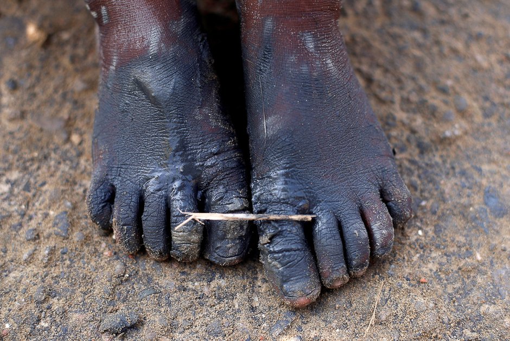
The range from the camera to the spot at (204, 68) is 30.6 cm.
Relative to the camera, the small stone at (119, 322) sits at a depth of 28.0 cm.
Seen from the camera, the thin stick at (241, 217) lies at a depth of 28.0 cm.
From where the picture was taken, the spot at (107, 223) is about 30.2 cm away.
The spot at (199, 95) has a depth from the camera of 30.0 cm.
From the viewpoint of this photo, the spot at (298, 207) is 28.2 cm away.
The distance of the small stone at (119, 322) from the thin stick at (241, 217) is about 8.1 cm.
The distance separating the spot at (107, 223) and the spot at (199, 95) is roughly 8.6 cm.
